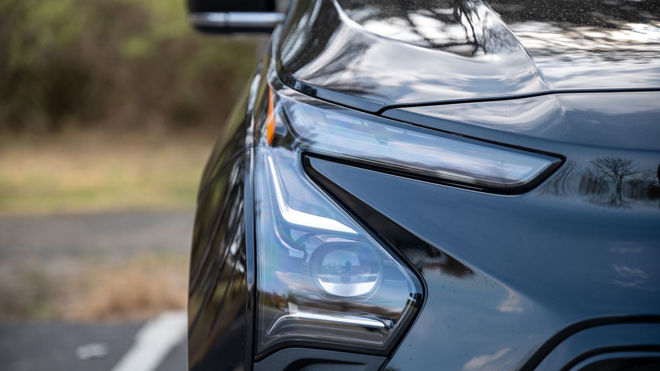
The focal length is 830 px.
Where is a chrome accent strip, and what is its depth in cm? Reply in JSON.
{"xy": [327, 317], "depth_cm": 85.7}
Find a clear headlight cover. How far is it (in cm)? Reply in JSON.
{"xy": [329, 242], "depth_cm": 87.6}
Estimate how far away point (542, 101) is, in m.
0.891
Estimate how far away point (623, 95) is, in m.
0.886
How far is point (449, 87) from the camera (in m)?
0.924
